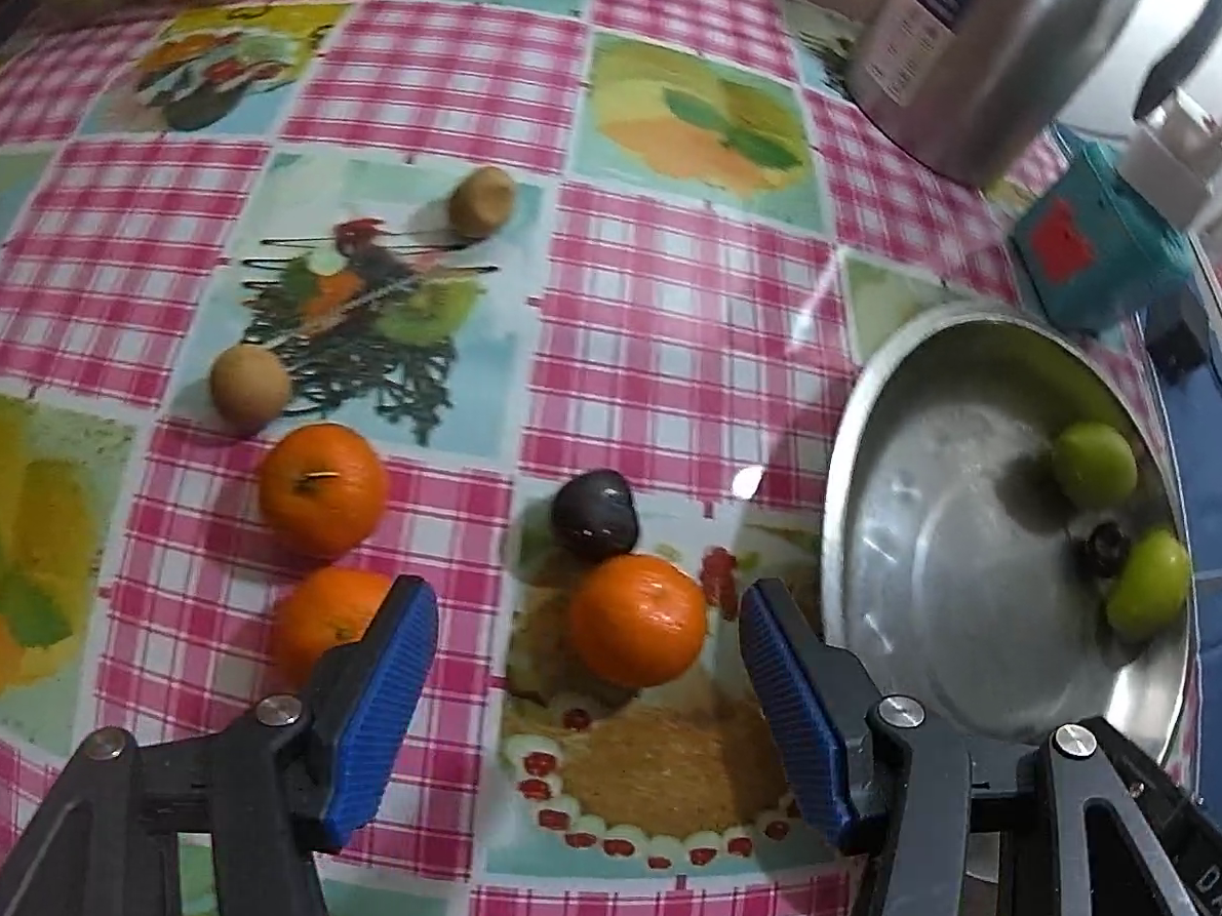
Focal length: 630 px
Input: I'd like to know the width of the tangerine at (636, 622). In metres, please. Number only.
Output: 0.036
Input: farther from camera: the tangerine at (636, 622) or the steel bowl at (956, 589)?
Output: steel bowl
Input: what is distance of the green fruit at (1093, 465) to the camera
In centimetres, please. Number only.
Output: 20.7
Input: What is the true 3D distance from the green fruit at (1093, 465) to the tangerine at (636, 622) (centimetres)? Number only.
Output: 21.7
